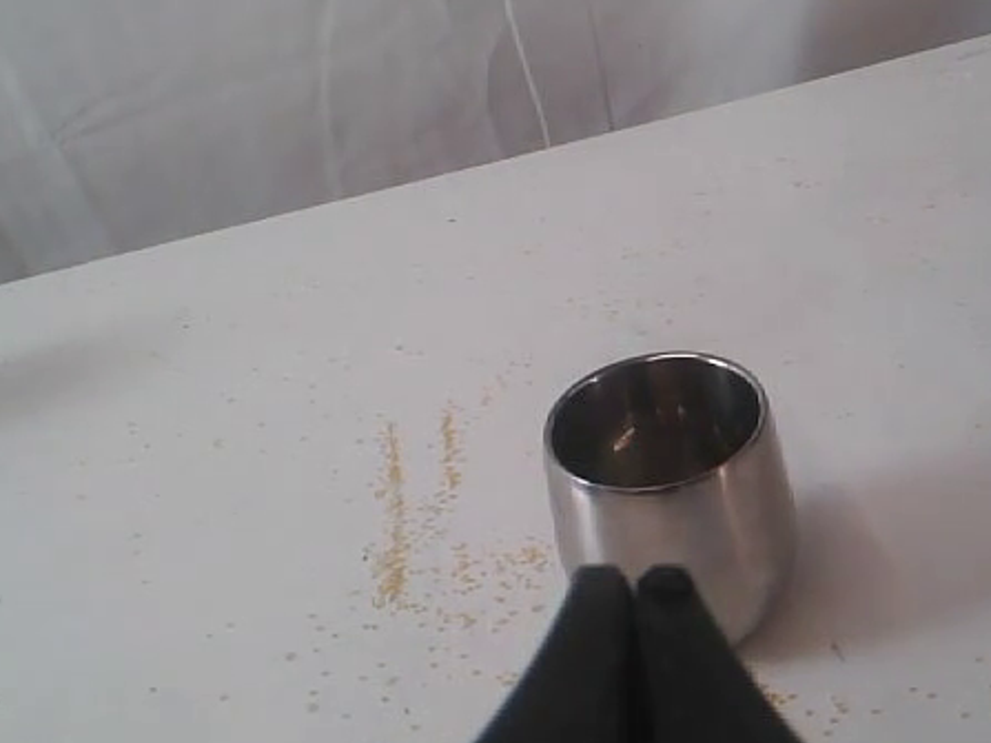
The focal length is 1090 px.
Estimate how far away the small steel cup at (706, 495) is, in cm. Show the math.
Physical span ≈ 7.0 cm
Edges: (556, 521), (788, 482)
Apparent span = √((788 - 556)² + (521 - 482)²) = 235 px
Depth = focal length · physical span / apparent span = 1090 · 7.0 / 235 = 32.5 cm
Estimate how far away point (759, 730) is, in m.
0.083
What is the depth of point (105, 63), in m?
0.724
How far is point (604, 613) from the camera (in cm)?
10.2
